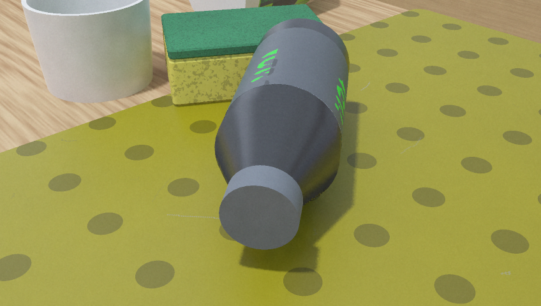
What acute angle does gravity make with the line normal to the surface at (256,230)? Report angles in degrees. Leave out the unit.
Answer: 90
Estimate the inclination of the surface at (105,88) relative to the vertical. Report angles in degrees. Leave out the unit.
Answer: 4
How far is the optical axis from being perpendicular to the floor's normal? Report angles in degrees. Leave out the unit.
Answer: 33
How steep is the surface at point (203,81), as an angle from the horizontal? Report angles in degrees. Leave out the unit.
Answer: 90
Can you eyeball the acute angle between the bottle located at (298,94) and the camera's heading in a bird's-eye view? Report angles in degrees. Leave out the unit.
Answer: 9
